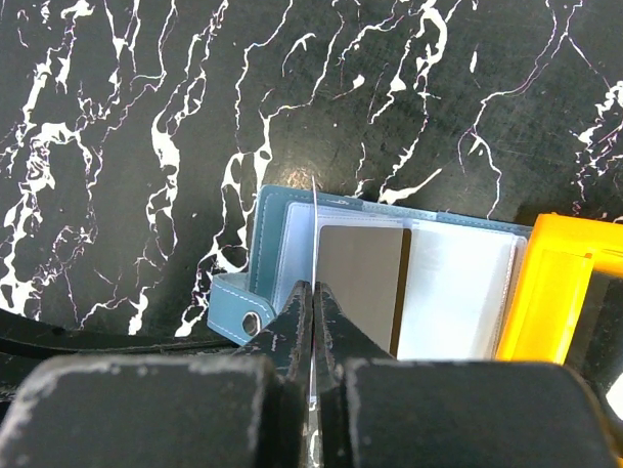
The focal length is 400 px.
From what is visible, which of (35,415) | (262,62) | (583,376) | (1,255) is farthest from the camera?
(1,255)

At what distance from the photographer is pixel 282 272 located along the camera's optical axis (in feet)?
0.591

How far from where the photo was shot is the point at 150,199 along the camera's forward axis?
25.2 cm

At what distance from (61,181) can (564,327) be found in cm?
29.8

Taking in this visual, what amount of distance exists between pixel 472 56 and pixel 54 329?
230mm

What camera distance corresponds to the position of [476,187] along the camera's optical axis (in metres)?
0.209

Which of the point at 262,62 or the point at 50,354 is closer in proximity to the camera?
the point at 50,354

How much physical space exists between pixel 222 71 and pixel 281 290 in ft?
0.451

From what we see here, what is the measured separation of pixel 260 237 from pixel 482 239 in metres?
0.118

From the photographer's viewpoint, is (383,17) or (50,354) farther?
(383,17)

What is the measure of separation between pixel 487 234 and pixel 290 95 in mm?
132

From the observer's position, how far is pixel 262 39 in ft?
0.750

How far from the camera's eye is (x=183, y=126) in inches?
9.57

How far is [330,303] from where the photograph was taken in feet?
0.392

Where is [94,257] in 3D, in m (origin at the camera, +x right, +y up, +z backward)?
(-0.142, -0.016, -0.264)

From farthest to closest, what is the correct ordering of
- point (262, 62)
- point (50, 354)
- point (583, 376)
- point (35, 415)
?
1. point (262, 62)
2. point (583, 376)
3. point (50, 354)
4. point (35, 415)

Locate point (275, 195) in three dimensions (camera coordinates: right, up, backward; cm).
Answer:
(-1.6, 1.7, -18.1)

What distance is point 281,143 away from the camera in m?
0.231

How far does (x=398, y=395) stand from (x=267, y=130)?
0.705 ft

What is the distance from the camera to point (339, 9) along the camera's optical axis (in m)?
0.218

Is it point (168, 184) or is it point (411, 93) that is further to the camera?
point (168, 184)

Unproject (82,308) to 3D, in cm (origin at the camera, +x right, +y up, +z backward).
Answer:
(-15.4, -5.0, -26.9)

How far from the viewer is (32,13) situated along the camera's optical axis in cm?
26.0
